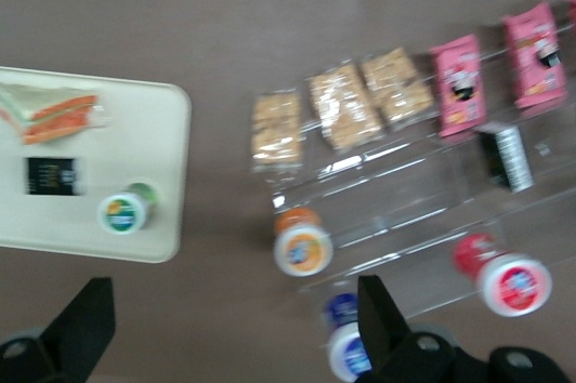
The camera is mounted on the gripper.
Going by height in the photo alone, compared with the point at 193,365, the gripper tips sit higher.
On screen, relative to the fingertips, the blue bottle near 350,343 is lower.
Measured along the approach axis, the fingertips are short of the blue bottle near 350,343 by 21.9 cm.
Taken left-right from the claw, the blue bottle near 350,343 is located 8.9 cm to the right.
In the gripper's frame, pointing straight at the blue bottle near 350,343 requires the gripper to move down.
